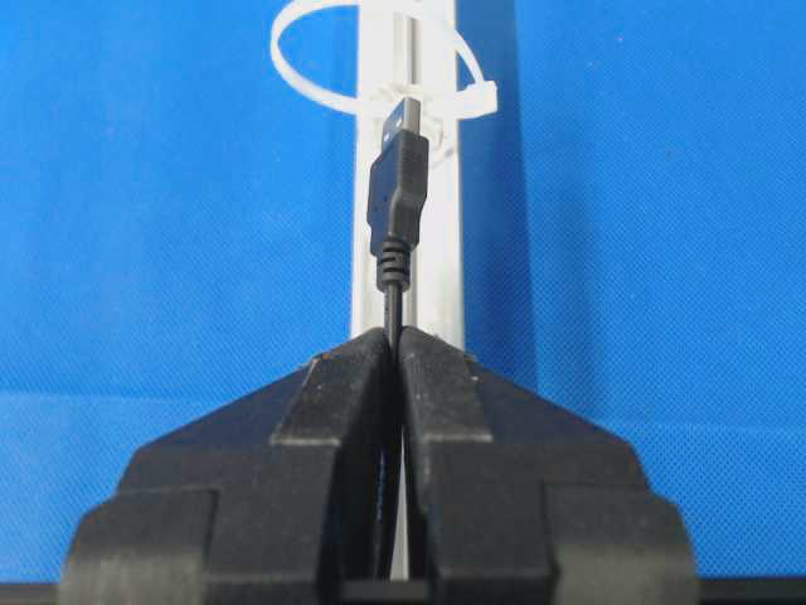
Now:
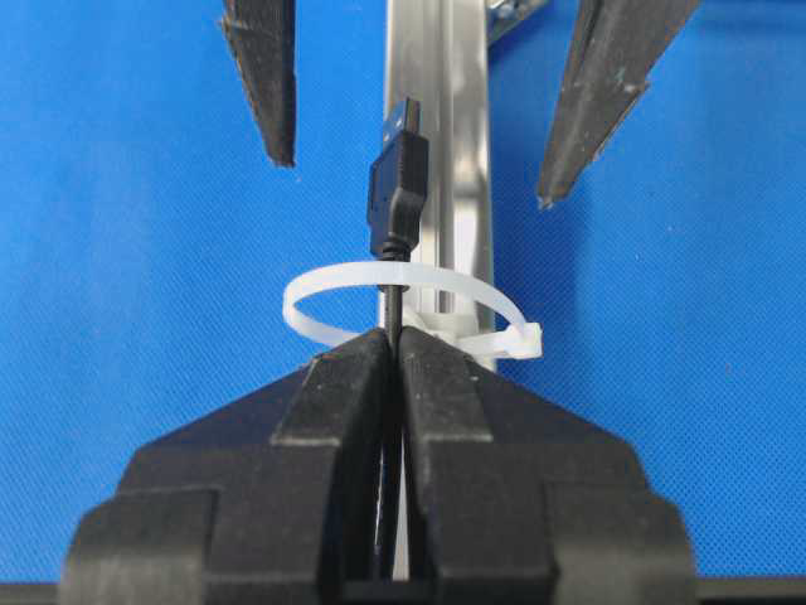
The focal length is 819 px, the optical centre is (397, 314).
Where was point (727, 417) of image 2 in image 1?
[666, 190]
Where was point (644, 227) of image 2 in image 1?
[596, 38]
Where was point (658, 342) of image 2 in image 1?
[606, 131]
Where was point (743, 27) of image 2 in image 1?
out of view
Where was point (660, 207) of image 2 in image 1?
[611, 21]
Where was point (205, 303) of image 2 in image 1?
[208, 107]
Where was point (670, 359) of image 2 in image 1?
[617, 145]
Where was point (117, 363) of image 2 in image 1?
[132, 157]
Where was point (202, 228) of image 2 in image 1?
[204, 47]
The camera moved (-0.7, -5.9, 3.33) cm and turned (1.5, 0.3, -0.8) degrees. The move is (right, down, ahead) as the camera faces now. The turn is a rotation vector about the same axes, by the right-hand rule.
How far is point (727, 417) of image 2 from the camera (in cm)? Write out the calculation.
In image 1: (666, 190)
Lens distortion: small
Corrected for the turn = (666, 190) rotated by (-1.5, -0.3, 0.8) degrees = (662, 216)
Parallax in y = 216 − 417 = -201 px
Pixels from centre = 216 − 314 = -98 px
Depth = (focal length × move down − pixels from centre × move ahead) / parallax = (819 × (-5.9) − (-98) × 3.33) / (-201) = (-4832.1 − (-326.34)) / (-201) = -4505.76 / (-201) = 22.4 cm
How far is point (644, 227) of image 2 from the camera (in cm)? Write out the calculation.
In image 1: (596, 38)
Lens distortion: small
Corrected for the turn = (596, 38) rotated by (-1.5, -0.3, 0.8) degrees = (593, 65)
Parallax in y = 65 − 227 = -162 px
Pixels from centre = 65 − 314 = -249 px
Depth = (focal length × move down − pixels from centre × move ahead) / parallax = (819 × (-5.9) − (-249) × 3.33) / (-162) = (-4832.1 − (-829.17)) / (-162) = -4002.93 / (-162) = 24.7 cm
